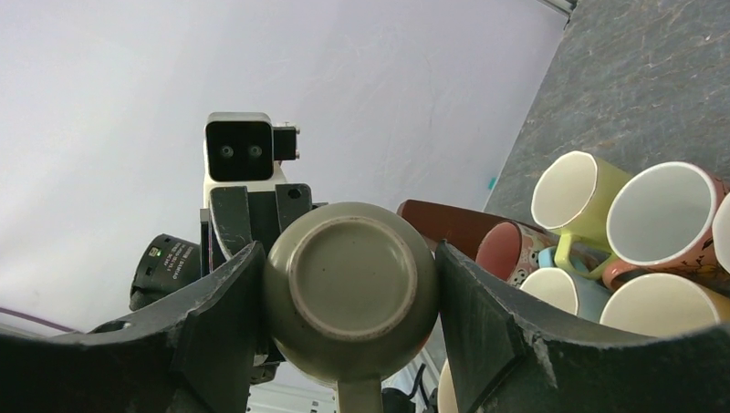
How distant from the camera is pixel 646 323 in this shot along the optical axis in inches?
11.08

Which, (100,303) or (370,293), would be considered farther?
(100,303)

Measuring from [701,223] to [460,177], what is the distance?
21.25 inches

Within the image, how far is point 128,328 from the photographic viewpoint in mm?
71

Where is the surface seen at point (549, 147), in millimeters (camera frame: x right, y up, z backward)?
(295, 95, -633)

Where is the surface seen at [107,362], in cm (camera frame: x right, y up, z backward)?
(-3.0, -1.8, -4.6)

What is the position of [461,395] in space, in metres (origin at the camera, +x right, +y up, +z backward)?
(0.024, -0.046, -0.097)

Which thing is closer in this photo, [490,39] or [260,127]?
[260,127]

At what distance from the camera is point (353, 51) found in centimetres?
74.7

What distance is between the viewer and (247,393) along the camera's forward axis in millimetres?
101

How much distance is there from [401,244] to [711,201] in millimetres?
258

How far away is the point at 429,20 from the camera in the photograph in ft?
2.483

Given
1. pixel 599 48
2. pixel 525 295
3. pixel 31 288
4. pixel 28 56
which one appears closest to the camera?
pixel 525 295

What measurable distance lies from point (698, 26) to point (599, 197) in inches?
11.08

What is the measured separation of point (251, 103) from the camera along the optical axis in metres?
0.737

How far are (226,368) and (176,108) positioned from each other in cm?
74.5

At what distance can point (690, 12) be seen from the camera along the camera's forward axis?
0.470 meters

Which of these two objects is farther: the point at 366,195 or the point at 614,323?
the point at 366,195

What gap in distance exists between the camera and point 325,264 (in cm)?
11.1

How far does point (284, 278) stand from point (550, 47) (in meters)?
0.863

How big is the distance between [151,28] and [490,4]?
63.5 cm

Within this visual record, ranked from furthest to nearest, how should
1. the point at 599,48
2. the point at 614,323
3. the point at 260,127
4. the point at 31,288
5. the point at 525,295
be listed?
the point at 31,288
the point at 599,48
the point at 614,323
the point at 260,127
the point at 525,295

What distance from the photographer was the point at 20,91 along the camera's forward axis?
684 millimetres
